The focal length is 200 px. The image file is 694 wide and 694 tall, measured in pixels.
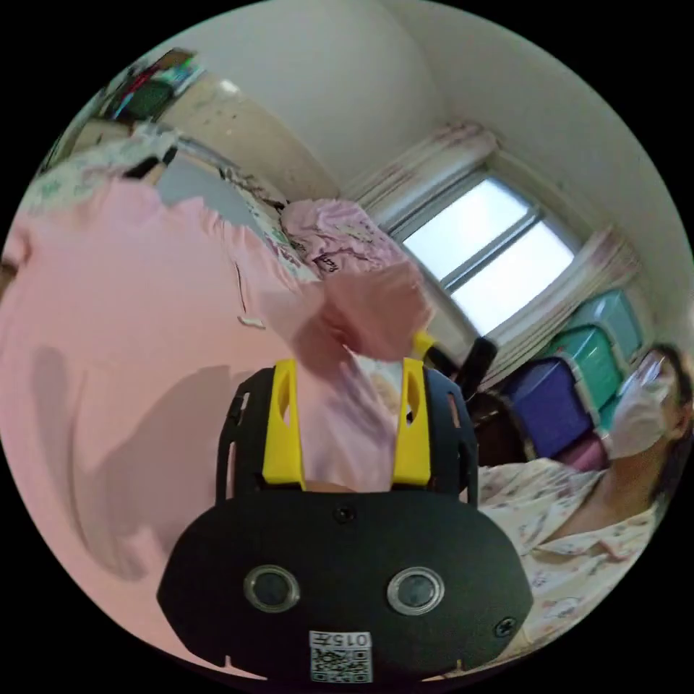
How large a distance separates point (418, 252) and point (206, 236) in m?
2.779

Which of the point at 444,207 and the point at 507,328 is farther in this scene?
the point at 444,207

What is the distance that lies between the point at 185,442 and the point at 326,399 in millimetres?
324

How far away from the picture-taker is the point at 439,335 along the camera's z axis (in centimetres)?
208.5

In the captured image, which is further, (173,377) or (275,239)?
(275,239)

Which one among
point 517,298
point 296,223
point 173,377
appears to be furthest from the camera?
point 517,298

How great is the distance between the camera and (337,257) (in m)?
1.362

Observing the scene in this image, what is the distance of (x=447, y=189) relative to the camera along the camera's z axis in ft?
7.516

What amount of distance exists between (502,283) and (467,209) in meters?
1.258

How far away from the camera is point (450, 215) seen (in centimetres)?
235.9

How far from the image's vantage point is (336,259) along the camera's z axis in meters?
1.359

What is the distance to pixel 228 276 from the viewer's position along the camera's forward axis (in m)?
0.439

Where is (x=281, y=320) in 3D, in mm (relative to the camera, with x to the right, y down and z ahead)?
(-178, -90, 514)

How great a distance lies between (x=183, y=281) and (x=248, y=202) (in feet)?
4.556

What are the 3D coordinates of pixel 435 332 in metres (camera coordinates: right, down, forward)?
(0.947, -0.237, 2.099)

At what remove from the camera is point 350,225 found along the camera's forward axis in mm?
1649

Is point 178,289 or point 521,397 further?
point 521,397

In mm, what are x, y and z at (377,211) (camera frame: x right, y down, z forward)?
(376, -1870, 2257)

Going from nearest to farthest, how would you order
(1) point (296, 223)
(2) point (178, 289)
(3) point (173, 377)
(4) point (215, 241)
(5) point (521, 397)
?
(3) point (173, 377) → (2) point (178, 289) → (4) point (215, 241) → (5) point (521, 397) → (1) point (296, 223)

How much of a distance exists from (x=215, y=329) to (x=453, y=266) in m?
2.827

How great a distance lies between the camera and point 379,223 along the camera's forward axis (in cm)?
242.1

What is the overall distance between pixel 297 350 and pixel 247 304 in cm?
16.7

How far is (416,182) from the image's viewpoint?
2.069 m
